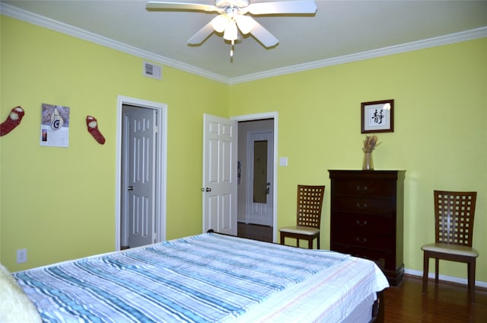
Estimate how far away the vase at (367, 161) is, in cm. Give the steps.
Endpoints: (368, 152), (368, 170)
Actual size ≈ 20.4 cm
Size in the image = 170 − 152 = 18 px
Focal length ≈ 310 px
Depth = focal length × actual size / size in the image = 310 × 20.4 / 18 = 351.3 cm
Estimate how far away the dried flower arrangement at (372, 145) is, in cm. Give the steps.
Endpoints: (363, 143), (381, 143)
Actual size ≈ 21.1 cm
Size in the image = 381 − 363 = 18 px
Depth = focal length × actual size / size in the image = 310 × 21.1 / 18 = 363.4 cm
